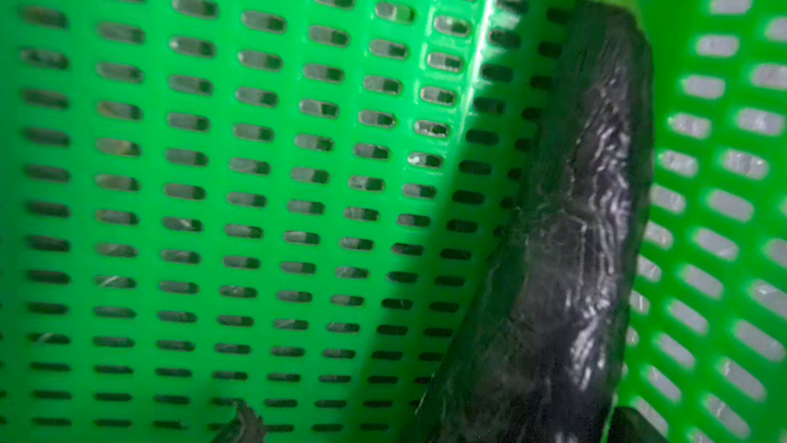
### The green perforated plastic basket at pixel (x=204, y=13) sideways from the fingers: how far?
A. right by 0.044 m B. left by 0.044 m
B.

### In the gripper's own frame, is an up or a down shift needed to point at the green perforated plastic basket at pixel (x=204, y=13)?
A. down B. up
B.

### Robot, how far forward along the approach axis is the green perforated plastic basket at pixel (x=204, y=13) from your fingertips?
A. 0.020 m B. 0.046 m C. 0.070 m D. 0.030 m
D.

